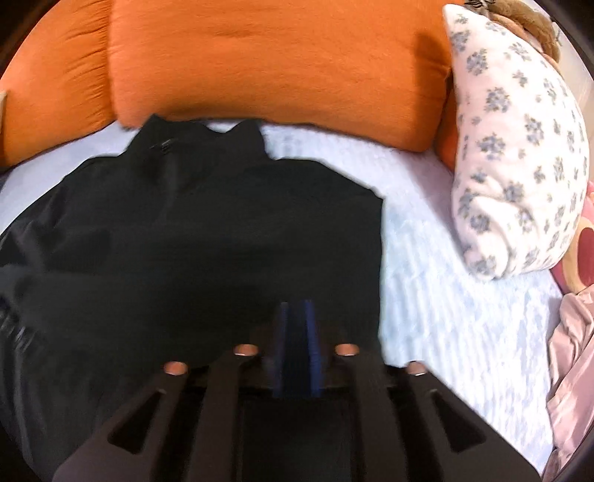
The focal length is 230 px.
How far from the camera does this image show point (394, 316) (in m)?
0.185

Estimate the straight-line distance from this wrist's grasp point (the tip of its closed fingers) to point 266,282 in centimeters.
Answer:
5.3

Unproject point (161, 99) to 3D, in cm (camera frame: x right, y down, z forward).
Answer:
(-19.9, -22.6, 24.1)

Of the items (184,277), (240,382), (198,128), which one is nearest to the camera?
(240,382)

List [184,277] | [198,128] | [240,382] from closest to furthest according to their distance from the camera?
[240,382] < [184,277] < [198,128]

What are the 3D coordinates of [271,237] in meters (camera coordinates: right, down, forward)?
(-0.020, -0.011, 0.197)

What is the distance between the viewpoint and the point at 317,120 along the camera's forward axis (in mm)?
287

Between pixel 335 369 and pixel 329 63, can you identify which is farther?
pixel 329 63

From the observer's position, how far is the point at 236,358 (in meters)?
0.073

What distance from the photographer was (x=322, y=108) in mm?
270

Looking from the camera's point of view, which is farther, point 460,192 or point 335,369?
point 460,192

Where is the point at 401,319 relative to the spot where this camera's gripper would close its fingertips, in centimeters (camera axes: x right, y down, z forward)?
(9.8, 2.8, 5.6)

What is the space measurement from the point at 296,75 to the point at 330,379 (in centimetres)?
31.5

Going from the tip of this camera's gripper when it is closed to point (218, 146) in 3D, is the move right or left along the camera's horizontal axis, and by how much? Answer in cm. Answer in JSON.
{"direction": "left", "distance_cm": 9.0}

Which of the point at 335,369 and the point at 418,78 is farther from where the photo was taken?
the point at 418,78

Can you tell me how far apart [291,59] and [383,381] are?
1.062 feet

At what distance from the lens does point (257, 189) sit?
0.220 metres

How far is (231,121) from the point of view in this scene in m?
0.284

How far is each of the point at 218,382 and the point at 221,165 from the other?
221 millimetres

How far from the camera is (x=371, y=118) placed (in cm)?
27.9

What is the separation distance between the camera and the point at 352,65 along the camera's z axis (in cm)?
21.9

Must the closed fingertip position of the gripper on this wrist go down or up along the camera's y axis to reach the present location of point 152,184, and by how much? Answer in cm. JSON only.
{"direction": "up", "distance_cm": 10.5}

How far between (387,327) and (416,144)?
304 millimetres

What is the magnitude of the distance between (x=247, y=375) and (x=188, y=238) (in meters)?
0.142

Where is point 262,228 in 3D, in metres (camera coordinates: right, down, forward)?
(-0.028, -0.019, 0.200)

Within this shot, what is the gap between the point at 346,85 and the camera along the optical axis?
24.1 cm

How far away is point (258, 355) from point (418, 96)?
37.3 centimetres
